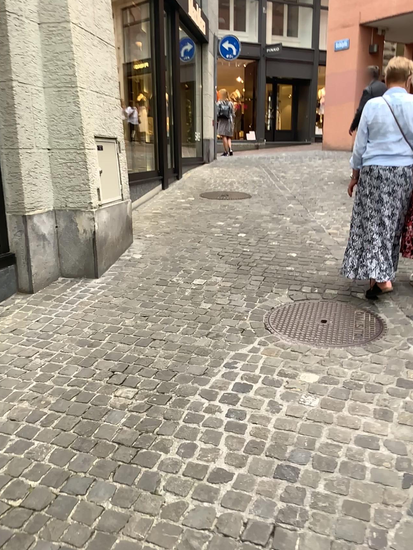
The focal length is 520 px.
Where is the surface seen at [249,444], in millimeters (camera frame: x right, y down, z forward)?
(174, 690, 2091)

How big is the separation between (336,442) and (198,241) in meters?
3.06

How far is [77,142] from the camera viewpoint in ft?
13.0

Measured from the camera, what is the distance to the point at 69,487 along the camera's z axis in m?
1.89

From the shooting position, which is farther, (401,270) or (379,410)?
(401,270)

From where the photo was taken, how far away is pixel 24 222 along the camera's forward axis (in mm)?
3686

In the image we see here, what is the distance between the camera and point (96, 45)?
4111 mm

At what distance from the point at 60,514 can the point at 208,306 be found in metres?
1.87

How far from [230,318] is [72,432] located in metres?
1.34

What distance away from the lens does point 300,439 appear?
2.10 m

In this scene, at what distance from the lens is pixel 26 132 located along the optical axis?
11.8ft

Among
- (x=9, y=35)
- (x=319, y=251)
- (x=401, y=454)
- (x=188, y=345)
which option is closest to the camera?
(x=401, y=454)

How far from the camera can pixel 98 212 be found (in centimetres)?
419

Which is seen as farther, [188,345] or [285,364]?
[188,345]

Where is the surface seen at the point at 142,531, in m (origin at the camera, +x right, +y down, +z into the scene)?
(-0.21, 0.85, 1.69)

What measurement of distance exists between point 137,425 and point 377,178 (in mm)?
2225

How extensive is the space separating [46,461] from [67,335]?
1.15m

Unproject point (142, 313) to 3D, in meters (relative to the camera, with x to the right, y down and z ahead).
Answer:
(-0.42, 0.26, 3.38)

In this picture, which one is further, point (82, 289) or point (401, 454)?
point (82, 289)

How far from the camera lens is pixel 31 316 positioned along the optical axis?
133 inches

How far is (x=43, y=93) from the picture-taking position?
12.0 ft

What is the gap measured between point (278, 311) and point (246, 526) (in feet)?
5.88

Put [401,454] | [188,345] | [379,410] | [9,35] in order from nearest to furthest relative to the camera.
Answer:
[401,454], [379,410], [188,345], [9,35]
